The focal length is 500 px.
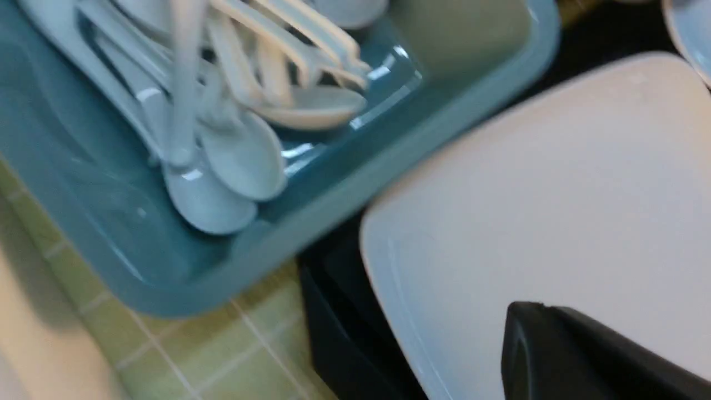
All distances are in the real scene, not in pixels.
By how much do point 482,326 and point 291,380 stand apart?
116 millimetres

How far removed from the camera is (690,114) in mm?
310

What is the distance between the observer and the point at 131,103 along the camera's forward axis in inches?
10.51

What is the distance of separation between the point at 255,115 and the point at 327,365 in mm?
143

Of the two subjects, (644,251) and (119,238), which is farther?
(644,251)

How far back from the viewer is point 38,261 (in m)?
0.273

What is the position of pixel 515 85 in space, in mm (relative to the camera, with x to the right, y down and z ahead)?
(76, -58, 241)

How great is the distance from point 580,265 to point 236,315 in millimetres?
207

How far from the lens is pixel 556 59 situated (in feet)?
1.019

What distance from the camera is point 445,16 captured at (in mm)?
287

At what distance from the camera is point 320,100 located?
0.267 metres

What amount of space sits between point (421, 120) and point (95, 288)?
7.91 inches

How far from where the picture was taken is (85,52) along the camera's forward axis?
0.259 metres

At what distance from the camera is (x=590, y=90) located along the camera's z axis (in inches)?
11.98

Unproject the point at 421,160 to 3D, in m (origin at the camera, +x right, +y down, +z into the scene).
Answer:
(0.030, -0.021, 0.232)

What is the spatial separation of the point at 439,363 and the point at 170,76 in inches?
8.60

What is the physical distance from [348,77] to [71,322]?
0.197m

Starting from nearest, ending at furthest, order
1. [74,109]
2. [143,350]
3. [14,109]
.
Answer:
[14,109]
[74,109]
[143,350]

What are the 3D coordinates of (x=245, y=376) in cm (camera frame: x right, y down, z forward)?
(-6.4, 9.8, 28.7)

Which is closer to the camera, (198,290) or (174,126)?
(198,290)

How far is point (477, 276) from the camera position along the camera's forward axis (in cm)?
29.8

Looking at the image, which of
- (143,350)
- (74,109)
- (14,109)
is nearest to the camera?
(14,109)

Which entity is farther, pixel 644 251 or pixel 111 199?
pixel 644 251
